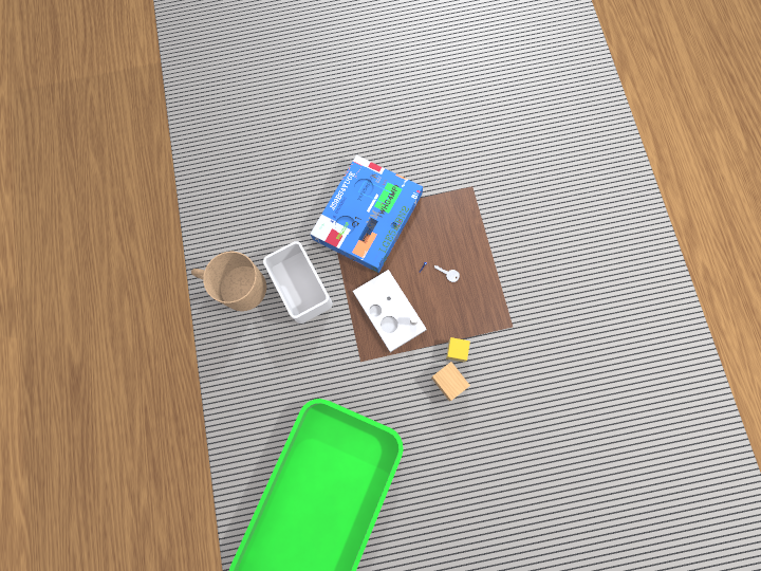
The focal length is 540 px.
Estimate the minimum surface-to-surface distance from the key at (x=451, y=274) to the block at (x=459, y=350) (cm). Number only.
11
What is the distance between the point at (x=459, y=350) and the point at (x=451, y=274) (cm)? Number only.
15
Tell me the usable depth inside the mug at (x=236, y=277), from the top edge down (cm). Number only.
8
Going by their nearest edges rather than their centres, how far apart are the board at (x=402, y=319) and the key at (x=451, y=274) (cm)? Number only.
8
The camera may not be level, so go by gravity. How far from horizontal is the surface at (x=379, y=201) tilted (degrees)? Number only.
0
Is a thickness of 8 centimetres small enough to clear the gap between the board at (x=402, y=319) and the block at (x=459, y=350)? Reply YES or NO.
NO
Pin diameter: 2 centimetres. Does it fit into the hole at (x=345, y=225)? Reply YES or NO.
YES
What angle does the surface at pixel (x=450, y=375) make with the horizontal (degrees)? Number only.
0
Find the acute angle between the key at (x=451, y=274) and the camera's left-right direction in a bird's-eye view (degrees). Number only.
30
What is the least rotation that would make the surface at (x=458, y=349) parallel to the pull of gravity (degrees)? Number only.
90
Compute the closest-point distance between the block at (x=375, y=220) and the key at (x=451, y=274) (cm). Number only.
9
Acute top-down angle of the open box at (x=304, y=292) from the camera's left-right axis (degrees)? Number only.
61
